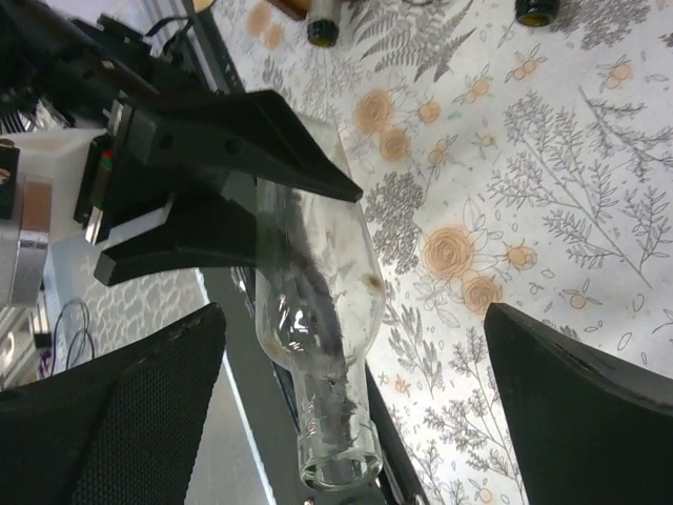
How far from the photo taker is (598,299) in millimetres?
277

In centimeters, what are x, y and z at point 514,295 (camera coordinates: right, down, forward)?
(12.4, 3.0, 31.0)

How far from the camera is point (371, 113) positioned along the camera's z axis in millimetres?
404

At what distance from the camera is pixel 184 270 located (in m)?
0.550

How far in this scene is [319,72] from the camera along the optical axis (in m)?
0.450

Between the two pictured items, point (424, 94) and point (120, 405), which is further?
point (424, 94)

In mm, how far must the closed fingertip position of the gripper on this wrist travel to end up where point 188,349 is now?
54

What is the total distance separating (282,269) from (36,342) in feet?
2.357

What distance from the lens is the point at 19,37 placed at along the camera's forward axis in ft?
0.703

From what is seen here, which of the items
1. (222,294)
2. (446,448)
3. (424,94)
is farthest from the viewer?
(222,294)

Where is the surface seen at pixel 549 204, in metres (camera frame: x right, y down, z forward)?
(0.145, -0.033, 0.302)

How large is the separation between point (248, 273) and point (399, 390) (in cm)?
20.4

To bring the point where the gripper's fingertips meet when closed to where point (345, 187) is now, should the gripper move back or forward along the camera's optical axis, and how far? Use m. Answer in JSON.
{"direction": "forward", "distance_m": 0.107}

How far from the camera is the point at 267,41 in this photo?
0.504m

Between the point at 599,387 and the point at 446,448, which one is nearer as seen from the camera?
the point at 599,387

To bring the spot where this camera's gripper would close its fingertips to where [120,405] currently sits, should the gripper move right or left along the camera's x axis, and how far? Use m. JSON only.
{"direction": "left", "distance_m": 0.048}

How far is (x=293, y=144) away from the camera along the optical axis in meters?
0.252

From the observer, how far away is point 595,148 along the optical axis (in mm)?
287

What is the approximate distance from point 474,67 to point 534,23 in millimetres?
55

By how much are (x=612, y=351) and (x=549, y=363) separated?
21.2 centimetres

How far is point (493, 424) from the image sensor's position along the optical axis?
30.9 cm

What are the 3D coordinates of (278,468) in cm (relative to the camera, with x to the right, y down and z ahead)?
(-5.4, 20.2, 42.3)

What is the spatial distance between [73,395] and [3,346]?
99.0 centimetres

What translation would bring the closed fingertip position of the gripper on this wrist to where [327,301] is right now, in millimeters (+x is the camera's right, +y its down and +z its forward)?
(-11, 2, 59)

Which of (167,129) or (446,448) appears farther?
(446,448)

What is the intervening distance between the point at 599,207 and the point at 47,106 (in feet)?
1.053

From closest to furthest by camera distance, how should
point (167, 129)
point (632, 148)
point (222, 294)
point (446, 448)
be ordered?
point (167, 129) < point (632, 148) < point (446, 448) < point (222, 294)
